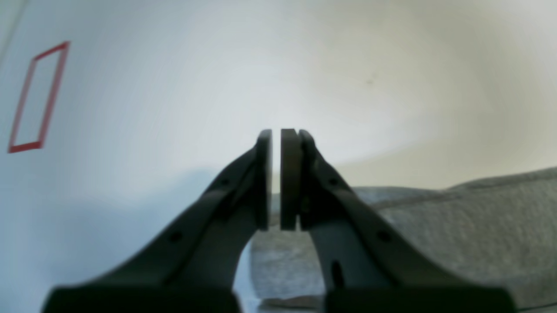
I want to know how far the red tape rectangle @ x=38, y=98 is from the camera.
360 mm.
Between the point at x=18, y=128 and the point at x=514, y=181, which is further from where the shot was taken?
The point at x=18, y=128.
From this vantage point, how far off is the point at x=77, y=189?
282 mm.
How far is the point at x=498, y=39 from me, looking through this camera?
182 mm.
What's the camera's distance to the point at x=189, y=242?
59 mm.
Is it more than 700 mm from the camera to the point at x=24, y=32?
No.
